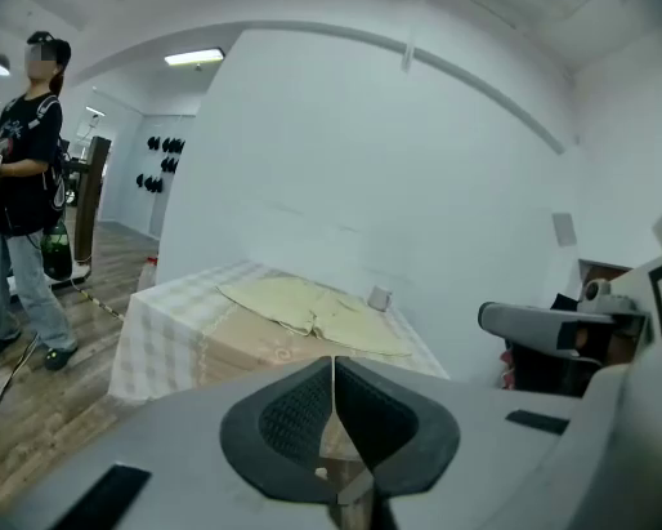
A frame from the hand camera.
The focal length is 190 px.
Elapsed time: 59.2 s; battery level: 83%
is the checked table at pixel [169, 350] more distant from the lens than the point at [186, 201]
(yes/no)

no

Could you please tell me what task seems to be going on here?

A gripper seems to be set up to handle or fold a garment laid out on a table.

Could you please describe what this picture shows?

A wide-angle view past a dark gripper shows a pale yellow garment lying on a table with a checked cloth against a white wall, with a person in a black T-shirt and jeans standing on the left.

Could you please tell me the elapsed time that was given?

59.2 s

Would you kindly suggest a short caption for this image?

A gripper's view of a pale yellow garment on a cloth-covered table.

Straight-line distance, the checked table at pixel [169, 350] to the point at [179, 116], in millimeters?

~4321 mm

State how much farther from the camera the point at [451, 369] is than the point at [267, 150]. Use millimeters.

~152 mm

